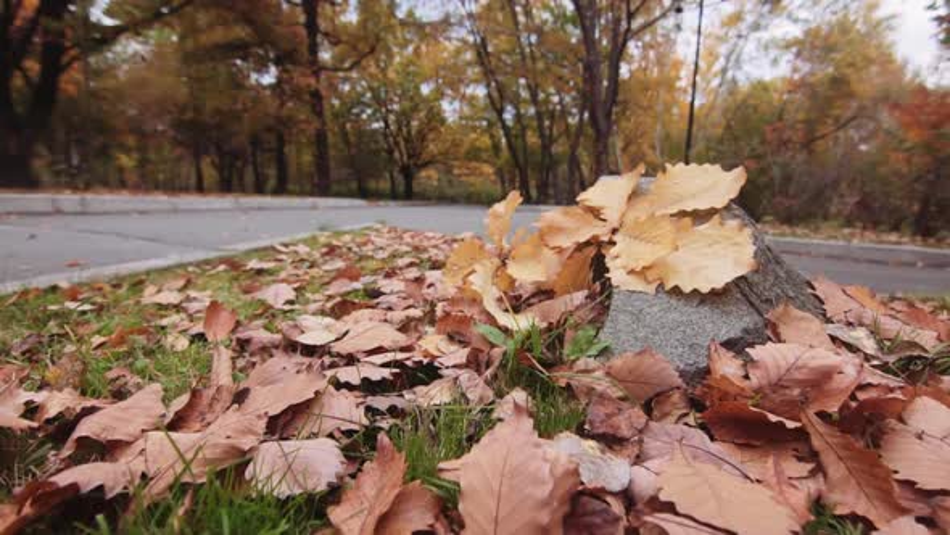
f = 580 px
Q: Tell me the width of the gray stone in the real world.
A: roughly 22.1 cm
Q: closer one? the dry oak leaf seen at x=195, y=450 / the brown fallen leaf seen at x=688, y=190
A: the dry oak leaf
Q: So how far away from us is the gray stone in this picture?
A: roughly 61.6 cm
